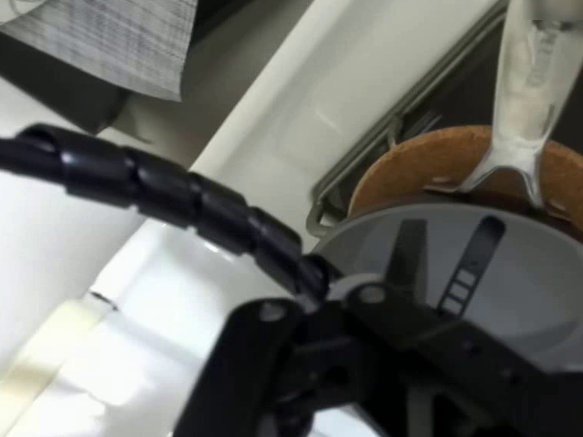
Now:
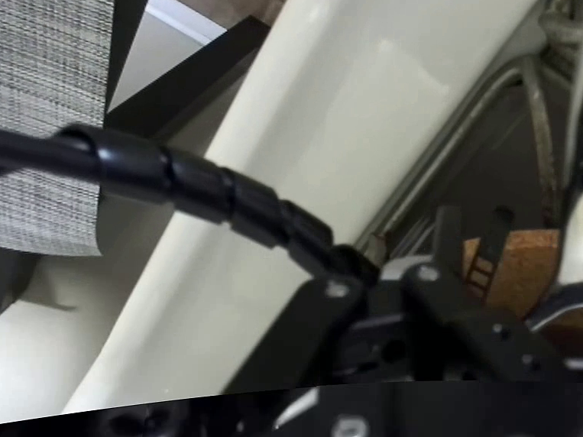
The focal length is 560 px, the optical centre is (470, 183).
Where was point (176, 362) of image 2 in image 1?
[243, 182]
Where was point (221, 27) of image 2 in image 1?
out of view
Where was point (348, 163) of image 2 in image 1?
[384, 58]
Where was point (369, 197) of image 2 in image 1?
[396, 86]
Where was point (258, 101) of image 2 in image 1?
[329, 5]
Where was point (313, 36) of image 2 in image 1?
out of view
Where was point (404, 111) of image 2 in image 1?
[429, 28]
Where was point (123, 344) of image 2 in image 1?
[210, 162]
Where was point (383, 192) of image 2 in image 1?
[406, 84]
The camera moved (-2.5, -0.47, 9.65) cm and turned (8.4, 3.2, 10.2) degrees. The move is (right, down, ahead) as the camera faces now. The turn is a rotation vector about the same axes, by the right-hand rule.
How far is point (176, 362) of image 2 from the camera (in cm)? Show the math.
Match in image 1: (243, 182)
Lens distortion: small
With the camera's turn undone = (243, 182) rotated by (-8.4, -3.2, -10.2) degrees = (213, 310)
Parallax in y = 310 - 362 = -52 px
Pixels from centre = 310 - 183 = 127 px
Depth = (focal length * move down - pixels from centre * move ahead) / parallax = (560 * (-0.47) - 127 * 9.65) / (-52) = (-263.2 - 1225.55) / (-52) = -1488.75 / (-52) = 28.6 cm
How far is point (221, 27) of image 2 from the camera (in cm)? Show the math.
Match in image 1: out of view, so can't triangulate
Depth ≈ 101.7 cm
